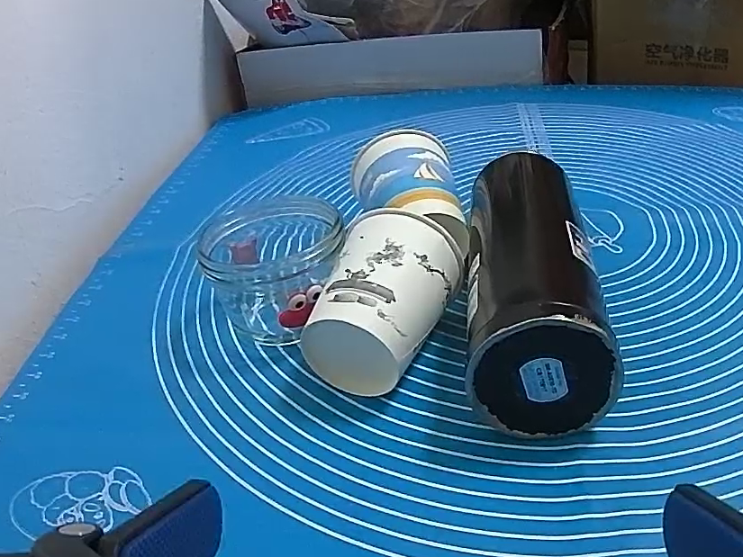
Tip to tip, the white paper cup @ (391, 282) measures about 9.9 cm.
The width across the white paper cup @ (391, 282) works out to 5.7 cm.
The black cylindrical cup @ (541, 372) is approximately 6.1 cm in width.
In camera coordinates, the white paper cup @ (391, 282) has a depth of 32.1 cm.
